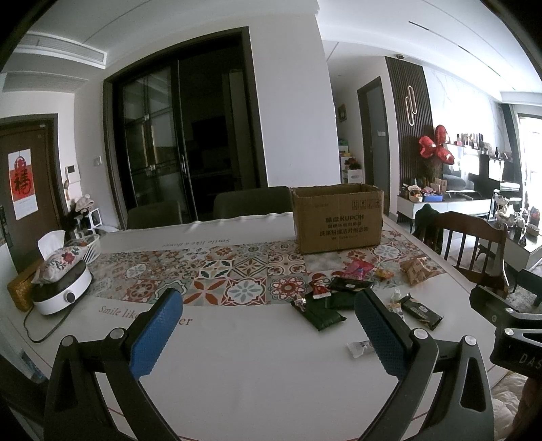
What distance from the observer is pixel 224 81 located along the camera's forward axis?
1481 millimetres

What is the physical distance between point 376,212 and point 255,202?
0.581m

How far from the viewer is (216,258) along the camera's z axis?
22.86 inches

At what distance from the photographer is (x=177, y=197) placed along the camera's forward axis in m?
1.804

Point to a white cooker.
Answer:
(63,290)

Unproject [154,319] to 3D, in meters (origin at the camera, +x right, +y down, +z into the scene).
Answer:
(-0.051, 0.039, 0.077)

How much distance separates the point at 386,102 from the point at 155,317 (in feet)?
10.400

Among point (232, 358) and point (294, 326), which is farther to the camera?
point (294, 326)

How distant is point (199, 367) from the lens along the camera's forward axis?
246 mm

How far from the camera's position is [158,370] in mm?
232

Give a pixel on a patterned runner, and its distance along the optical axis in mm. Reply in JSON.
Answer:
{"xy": [210, 271], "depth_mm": 513}

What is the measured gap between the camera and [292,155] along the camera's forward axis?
154.2cm

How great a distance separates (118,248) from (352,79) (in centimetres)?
406.9

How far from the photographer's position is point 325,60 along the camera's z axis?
48.53 inches

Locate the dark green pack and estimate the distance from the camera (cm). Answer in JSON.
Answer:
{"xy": [320, 314], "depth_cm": 32.0}

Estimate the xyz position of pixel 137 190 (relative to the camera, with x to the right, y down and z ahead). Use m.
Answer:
(-1.324, -0.410, 1.774)

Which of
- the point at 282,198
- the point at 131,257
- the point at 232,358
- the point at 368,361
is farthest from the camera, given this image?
the point at 282,198

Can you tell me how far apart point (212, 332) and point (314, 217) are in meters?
0.341

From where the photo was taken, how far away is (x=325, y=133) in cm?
147.4

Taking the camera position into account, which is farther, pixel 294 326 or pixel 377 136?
pixel 377 136
